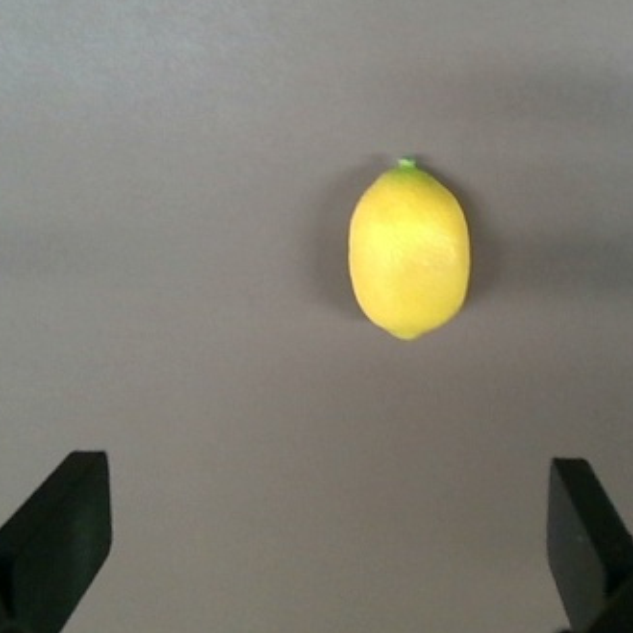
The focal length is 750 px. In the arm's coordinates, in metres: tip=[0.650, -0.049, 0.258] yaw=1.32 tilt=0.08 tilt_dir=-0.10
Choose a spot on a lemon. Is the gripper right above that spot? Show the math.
Lemon: at (410, 251)
Where the gripper would land: (351, 264)
Gap right in the picture ≈ 0.030 m
Gap up in the picture ≈ 0.010 m
Picture right, in the arm's axes = (cos(yaw), sin(yaw)) = (cos(1.32), sin(1.32)) = (0.248, 0.969)
Picture up, in the arm's axes = (-sin(yaw), cos(yaw)) = (-0.969, 0.248)
Move = gap right · picture right + gap up · picture up = 0.030 · (0.248, 0.969) + 0.010 · (-0.969, 0.248) = (-0.002, 0.032) m
Target = tip + move = (0.650, -0.049) + (-0.002, 0.032) = (0.648, -0.017) m
Length of the move = √((-0.002)² + 0.032²) = 0.032 m
Lined up (within 0.02 m)? 0.032 ≥ 0.02, so no
